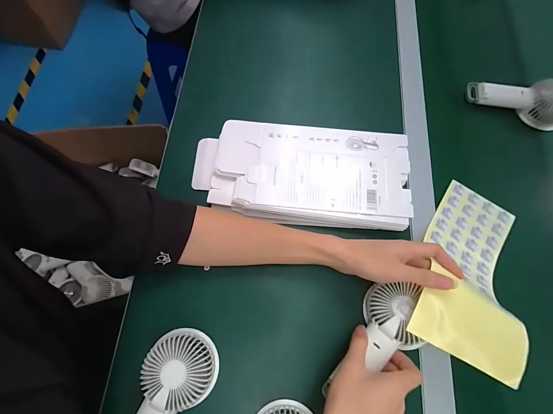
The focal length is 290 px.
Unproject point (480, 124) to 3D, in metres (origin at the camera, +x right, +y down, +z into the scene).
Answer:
(0.378, -0.153, 0.529)

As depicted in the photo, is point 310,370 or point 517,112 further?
point 517,112

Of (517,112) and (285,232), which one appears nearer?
(285,232)

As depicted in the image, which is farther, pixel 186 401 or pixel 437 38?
pixel 437 38

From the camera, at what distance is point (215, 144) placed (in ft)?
1.559

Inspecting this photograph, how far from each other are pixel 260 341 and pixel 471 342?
0.251 meters

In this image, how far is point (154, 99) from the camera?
137.8 cm

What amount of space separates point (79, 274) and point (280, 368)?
717 millimetres

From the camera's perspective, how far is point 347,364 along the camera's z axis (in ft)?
1.038

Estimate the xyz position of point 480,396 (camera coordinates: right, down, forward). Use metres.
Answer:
(0.505, 0.472, 0.708)

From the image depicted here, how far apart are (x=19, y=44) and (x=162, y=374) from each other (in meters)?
1.771

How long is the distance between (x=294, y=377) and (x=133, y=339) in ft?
0.708

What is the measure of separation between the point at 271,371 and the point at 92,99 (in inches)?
62.19

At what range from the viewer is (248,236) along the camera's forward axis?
0.367 metres

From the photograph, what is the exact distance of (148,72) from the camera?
138.9 centimetres

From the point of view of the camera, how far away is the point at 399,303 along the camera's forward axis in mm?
355

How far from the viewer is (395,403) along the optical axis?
11.56 inches

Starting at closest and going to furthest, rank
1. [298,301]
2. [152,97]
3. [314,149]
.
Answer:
[298,301] → [314,149] → [152,97]

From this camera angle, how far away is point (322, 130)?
452 mm

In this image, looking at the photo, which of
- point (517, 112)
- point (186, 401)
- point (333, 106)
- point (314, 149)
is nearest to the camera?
point (186, 401)

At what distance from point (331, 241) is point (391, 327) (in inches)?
5.02

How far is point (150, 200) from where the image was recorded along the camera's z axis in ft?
1.104

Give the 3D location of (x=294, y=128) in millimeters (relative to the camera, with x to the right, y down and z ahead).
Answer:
(29, -125, 451)
